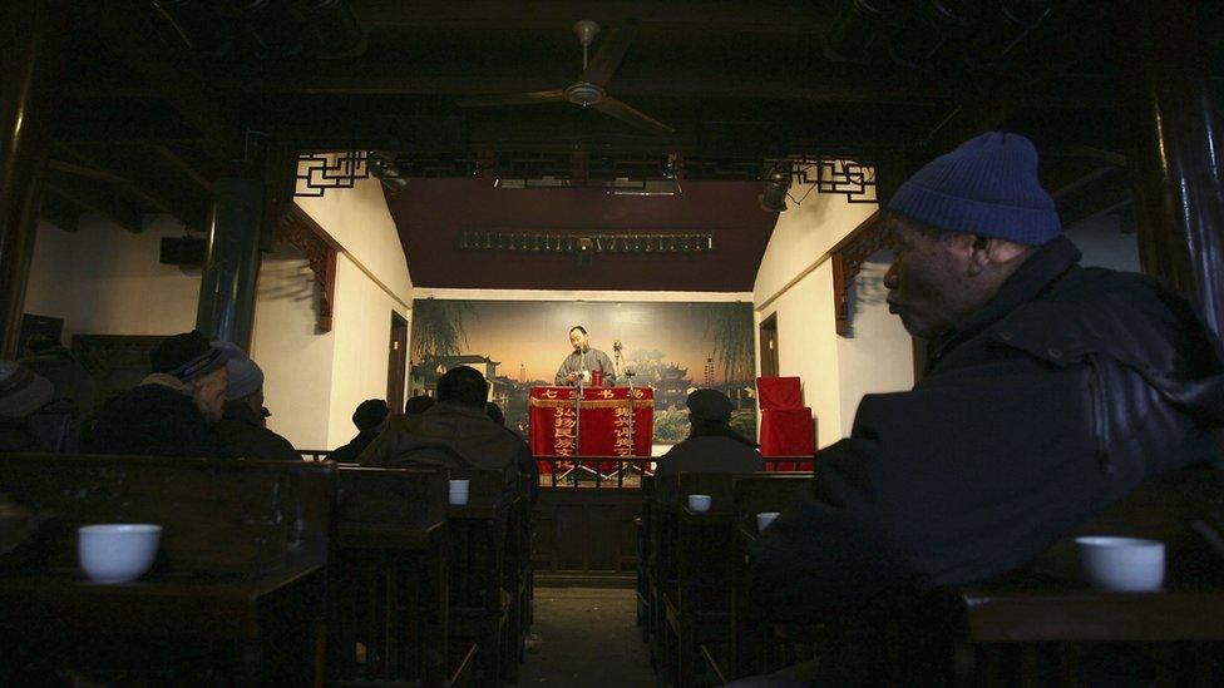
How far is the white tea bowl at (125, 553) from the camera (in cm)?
100.9
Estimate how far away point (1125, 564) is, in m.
0.787
